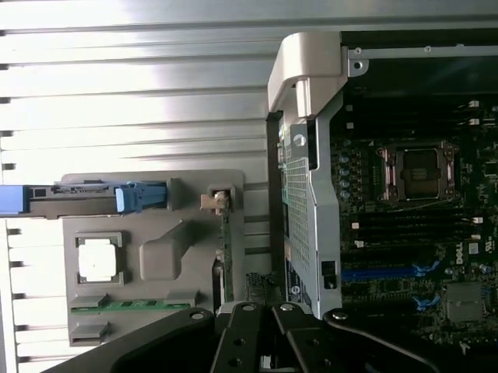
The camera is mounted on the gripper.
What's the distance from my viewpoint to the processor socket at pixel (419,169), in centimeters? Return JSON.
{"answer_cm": 36.3}
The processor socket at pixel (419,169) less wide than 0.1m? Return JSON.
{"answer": true}
